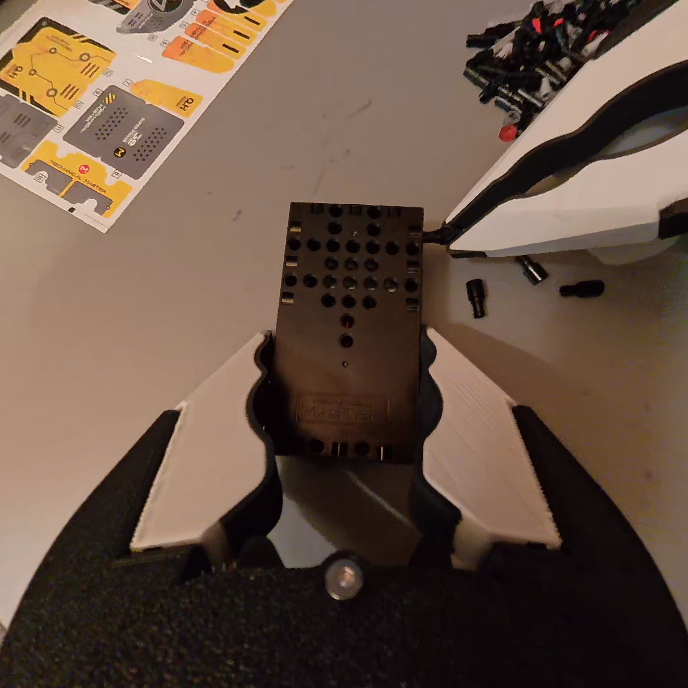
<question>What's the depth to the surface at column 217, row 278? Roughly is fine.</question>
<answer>It's 6 inches away.</answer>
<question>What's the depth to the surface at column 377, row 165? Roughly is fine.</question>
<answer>It's 7 inches away.</answer>
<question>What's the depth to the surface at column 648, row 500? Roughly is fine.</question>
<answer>It's 5 inches away.</answer>
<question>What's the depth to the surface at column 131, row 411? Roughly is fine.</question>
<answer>It's 6 inches away.</answer>
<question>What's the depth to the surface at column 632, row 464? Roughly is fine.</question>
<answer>It's 5 inches away.</answer>
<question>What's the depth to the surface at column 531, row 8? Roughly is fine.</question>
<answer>It's 8 inches away.</answer>
